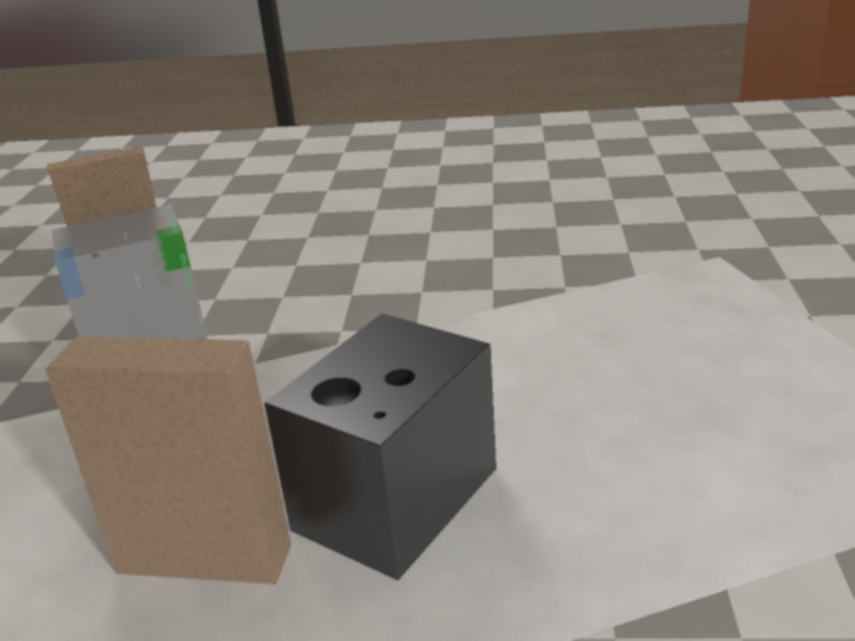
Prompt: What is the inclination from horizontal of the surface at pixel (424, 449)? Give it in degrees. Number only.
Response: 90

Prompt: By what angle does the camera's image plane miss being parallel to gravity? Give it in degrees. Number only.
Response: 30

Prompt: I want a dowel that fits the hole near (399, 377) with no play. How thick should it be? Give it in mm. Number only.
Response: 14

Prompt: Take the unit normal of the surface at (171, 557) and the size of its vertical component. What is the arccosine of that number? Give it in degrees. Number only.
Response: 90

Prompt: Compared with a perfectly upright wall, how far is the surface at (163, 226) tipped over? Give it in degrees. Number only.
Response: 90

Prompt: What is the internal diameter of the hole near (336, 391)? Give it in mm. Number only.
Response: 22

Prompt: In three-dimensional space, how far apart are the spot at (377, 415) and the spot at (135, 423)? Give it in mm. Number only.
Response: 97

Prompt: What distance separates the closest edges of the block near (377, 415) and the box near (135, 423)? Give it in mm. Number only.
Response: 7

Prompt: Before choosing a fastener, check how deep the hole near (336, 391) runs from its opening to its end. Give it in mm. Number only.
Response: 8

